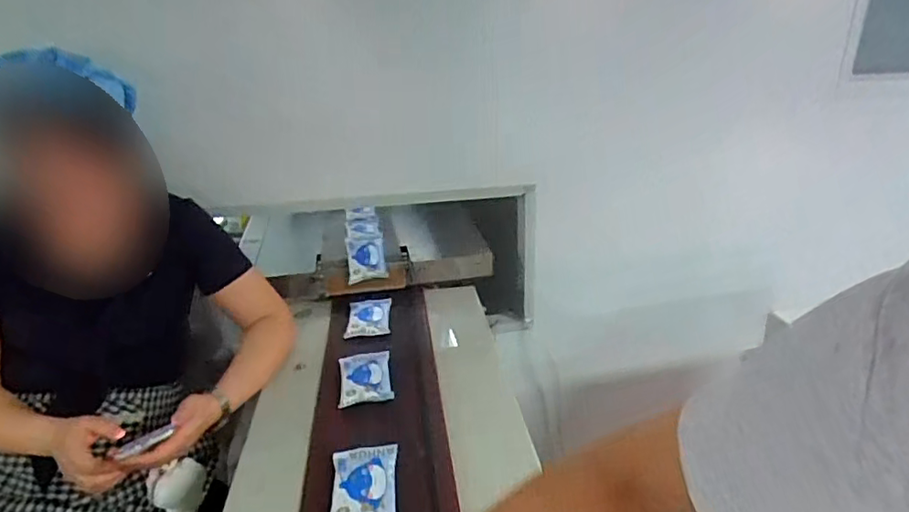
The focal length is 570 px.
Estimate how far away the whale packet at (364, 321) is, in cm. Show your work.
Opposite edges: (344, 332), (390, 332)
True span ~ 9.4 cm
Apparent span = 390 - 344 = 46 px
Depth = focal length * true span / apparent span = 570 * 9.4 / 46 = 116.5 cm
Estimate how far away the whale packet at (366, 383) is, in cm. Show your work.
Opposite edges: (365, 353), (365, 403)
True span ~ 8.5 cm
Apparent span = 403 - 353 = 50 px
Depth = focal length * true span / apparent span = 570 * 8.5 / 50 = 96.9 cm
